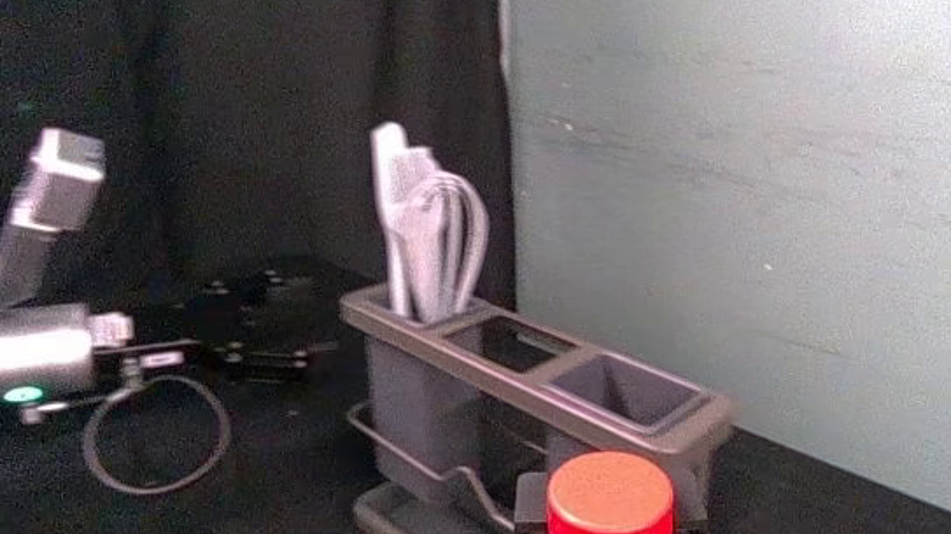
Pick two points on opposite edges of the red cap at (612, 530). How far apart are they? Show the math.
Actual span ≈ 2.3 cm
Opposite edges: (549, 530), (671, 530)
Span in pixels = 671 - 549 = 122 px
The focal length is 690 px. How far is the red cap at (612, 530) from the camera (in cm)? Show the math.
Depth = focal length × actual span / span in pixels = 690 × 2.3 / 122 = 13.0 cm
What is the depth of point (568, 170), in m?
1.018
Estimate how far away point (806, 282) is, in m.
0.831
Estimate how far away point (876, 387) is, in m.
0.811
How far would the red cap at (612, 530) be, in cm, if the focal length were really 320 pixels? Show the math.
Depth = focal length × actual span / span in pixels = 320 × 2.3 / 122 = 6.0 cm
